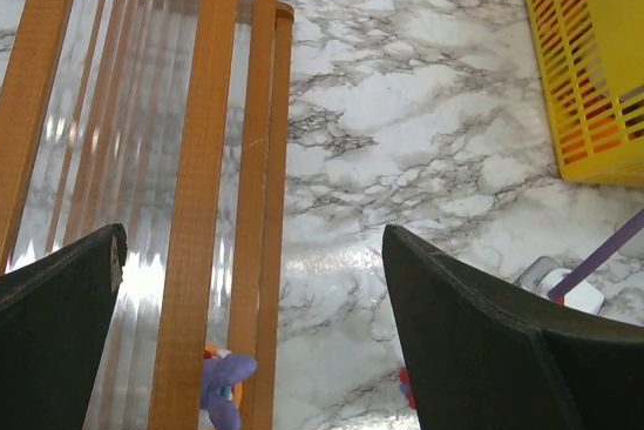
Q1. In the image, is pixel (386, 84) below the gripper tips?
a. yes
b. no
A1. b

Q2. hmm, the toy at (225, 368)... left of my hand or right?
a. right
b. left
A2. b

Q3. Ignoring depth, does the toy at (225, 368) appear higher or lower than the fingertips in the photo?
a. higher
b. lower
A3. b

